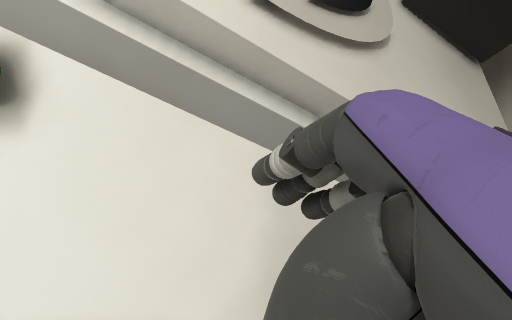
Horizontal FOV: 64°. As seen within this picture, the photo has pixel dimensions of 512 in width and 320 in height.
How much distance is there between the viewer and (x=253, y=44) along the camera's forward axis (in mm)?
466

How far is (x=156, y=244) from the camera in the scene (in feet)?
0.908

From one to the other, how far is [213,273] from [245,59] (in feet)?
0.909

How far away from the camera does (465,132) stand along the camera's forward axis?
0.275 ft

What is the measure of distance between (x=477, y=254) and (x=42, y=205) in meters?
0.245

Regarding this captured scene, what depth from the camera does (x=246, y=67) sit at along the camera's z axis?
1.619ft

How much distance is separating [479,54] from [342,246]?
1049 mm

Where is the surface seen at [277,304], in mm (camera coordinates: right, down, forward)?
(5, 32, 92)

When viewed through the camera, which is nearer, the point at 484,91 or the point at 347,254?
the point at 347,254

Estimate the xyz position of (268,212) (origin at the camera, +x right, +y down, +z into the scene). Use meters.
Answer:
(0.011, 0.045, 0.352)

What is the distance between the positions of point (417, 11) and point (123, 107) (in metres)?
0.807

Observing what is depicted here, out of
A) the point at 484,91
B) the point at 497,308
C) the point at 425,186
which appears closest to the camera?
the point at 497,308

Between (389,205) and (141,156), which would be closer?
(389,205)

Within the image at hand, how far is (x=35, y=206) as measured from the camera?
0.243 meters

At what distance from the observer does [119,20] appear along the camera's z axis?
42.7 centimetres

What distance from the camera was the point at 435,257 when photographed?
6.6cm

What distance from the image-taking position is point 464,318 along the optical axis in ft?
0.197

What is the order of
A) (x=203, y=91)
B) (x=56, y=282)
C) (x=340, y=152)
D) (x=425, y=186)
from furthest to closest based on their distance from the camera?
(x=203, y=91) → (x=56, y=282) → (x=340, y=152) → (x=425, y=186)

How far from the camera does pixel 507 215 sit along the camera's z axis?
60 mm

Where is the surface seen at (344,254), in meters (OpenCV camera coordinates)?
(0.018, 0.019, 0.081)

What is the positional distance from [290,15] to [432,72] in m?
0.368

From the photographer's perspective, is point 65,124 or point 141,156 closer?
point 65,124

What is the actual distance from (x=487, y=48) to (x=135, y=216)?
95.7cm
